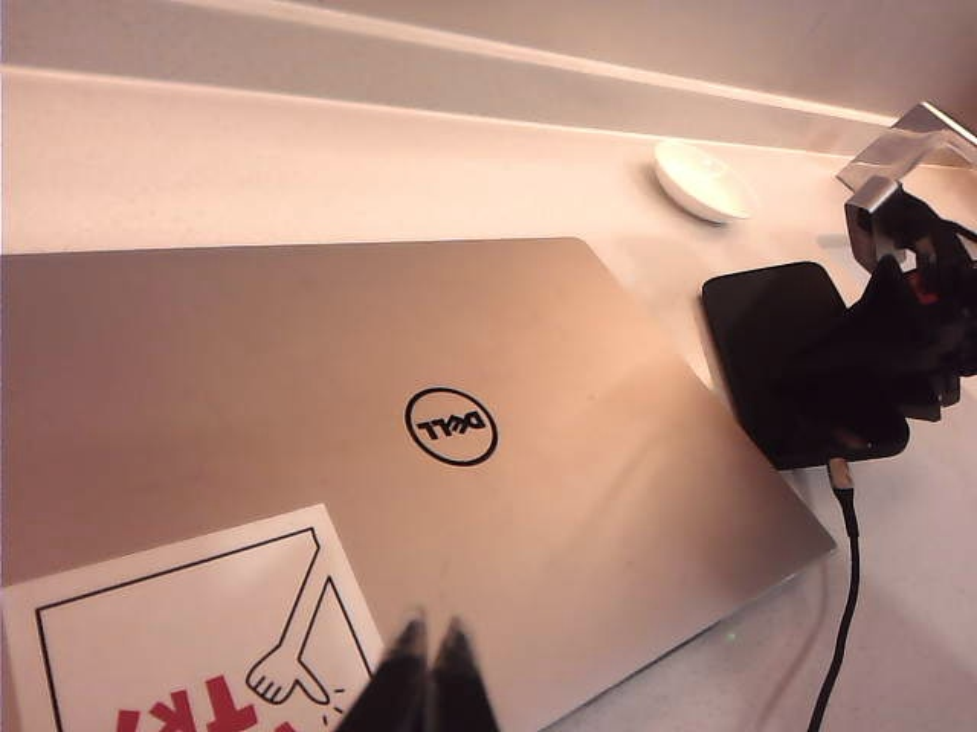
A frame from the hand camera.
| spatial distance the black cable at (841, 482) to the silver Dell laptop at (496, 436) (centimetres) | 20.1 |
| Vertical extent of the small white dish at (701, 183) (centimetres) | 1.9 |
